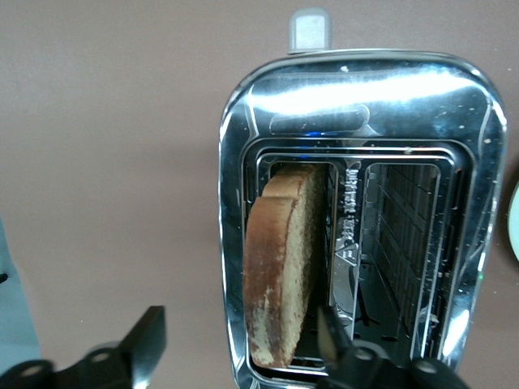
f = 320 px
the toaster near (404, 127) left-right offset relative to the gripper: right: 81 mm
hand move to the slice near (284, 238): right: 20 mm, up: 46 mm, back: 20 mm
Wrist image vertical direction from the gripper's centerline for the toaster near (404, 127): up
